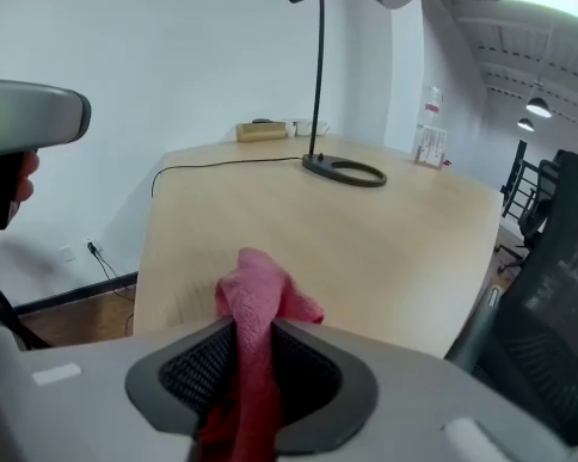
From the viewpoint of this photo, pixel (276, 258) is 0.184 m away.
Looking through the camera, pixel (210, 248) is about 0.191 m away.
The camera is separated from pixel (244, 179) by 0.369 m.
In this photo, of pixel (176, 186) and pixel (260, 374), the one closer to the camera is pixel (260, 374).
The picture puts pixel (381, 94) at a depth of 0.978 m.
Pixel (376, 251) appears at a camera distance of 0.202 m.
